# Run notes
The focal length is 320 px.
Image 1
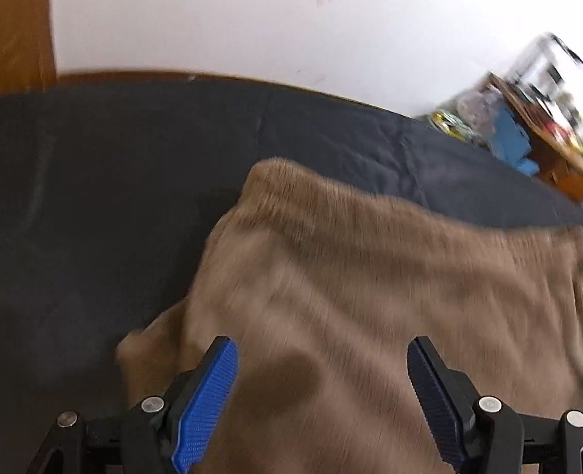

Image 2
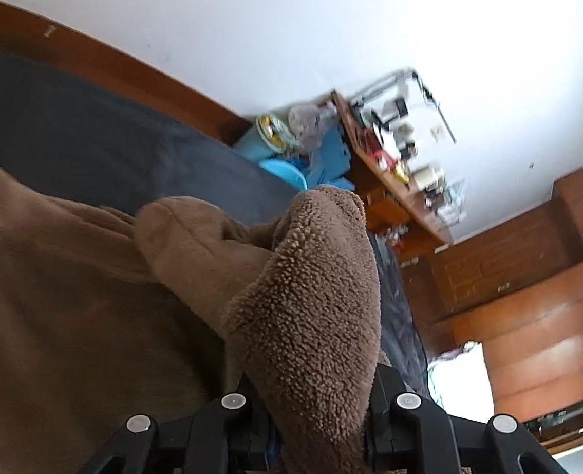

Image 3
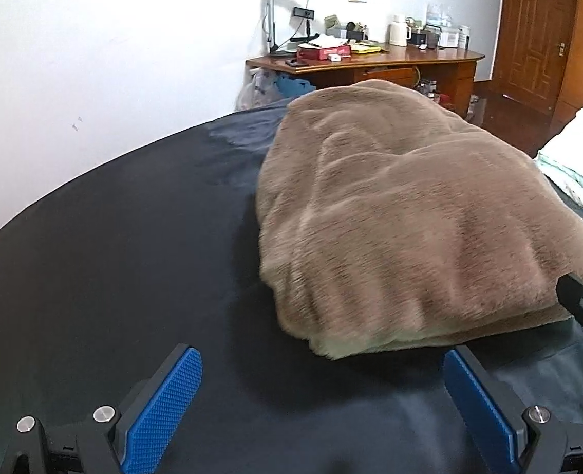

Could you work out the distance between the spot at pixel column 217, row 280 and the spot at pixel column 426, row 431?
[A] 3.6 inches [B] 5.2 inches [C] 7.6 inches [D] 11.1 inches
C
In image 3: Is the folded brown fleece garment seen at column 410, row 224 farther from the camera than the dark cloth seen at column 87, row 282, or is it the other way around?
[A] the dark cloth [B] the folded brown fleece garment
A
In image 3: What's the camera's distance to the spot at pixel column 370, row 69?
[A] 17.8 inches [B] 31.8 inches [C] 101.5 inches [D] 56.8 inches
D
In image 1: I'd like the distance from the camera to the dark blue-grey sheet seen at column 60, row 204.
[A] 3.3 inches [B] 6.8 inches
B
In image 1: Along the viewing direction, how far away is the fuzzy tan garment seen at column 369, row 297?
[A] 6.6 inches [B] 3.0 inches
A
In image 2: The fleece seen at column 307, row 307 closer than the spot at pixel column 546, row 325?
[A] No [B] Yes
B
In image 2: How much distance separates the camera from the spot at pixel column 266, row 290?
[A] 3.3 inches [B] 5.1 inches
A
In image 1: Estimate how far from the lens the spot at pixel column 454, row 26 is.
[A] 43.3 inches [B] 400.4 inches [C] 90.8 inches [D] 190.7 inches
A
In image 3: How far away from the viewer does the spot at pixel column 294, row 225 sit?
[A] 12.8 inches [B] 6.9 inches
B
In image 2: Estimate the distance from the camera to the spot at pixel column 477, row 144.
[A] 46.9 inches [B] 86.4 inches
B
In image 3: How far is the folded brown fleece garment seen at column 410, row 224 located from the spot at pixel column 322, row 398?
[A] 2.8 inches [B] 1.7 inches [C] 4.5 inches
C
